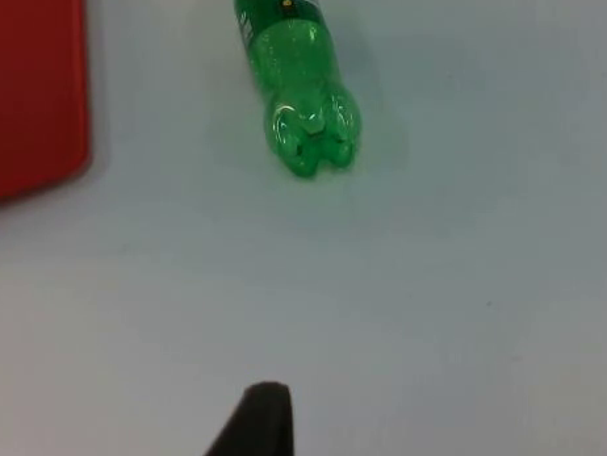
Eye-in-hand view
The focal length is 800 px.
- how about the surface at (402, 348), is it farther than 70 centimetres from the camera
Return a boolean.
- False
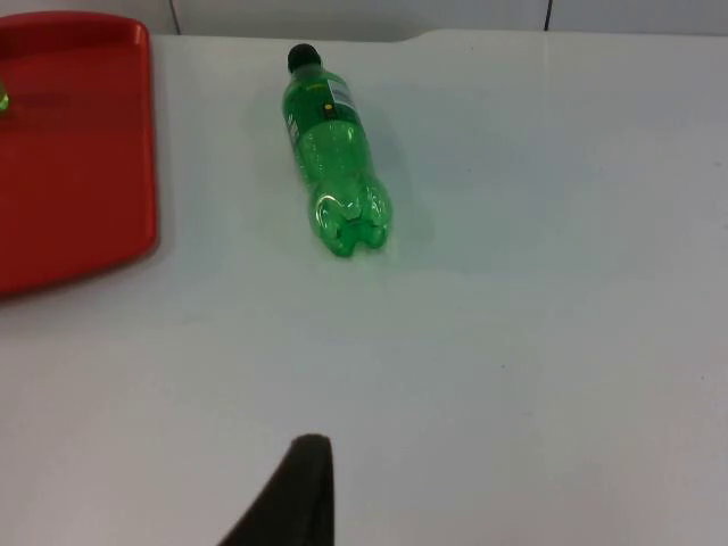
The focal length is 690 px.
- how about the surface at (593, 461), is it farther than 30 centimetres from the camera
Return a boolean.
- True
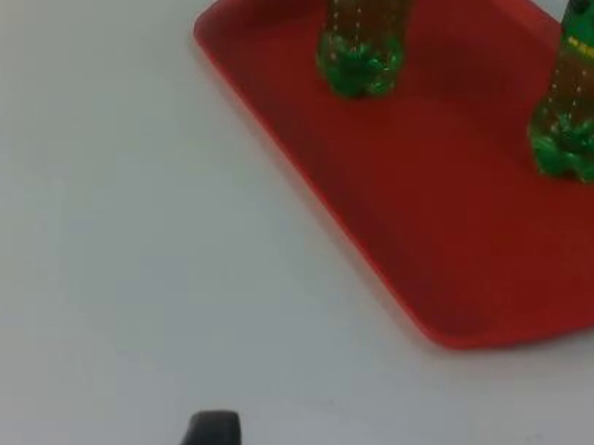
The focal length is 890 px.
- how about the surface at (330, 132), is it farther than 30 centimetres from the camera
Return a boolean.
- True
